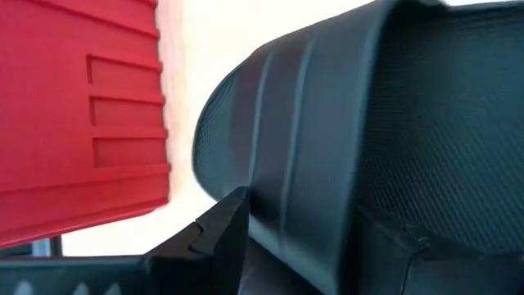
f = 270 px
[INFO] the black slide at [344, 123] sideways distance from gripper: Right: 1.5cm.
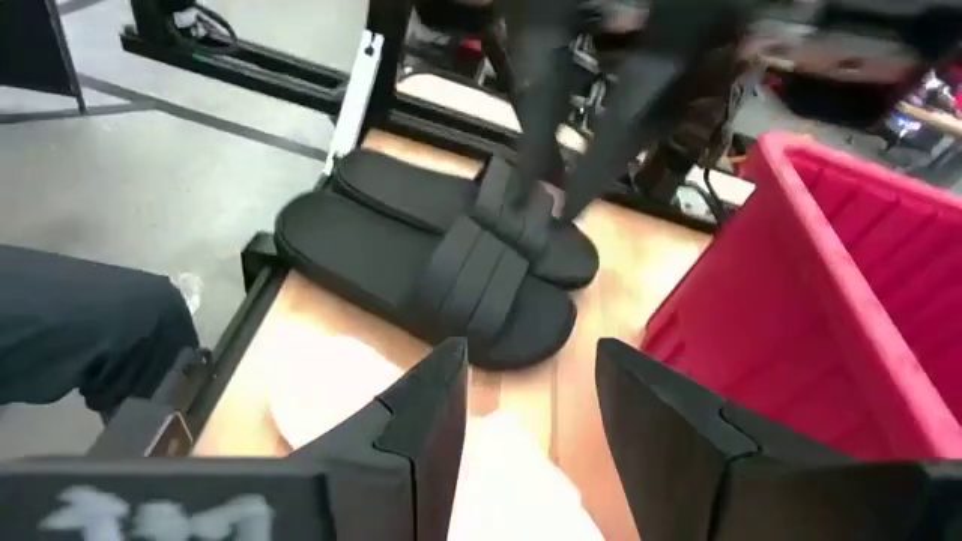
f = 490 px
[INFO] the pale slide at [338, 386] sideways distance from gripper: Left: 10.9cm.
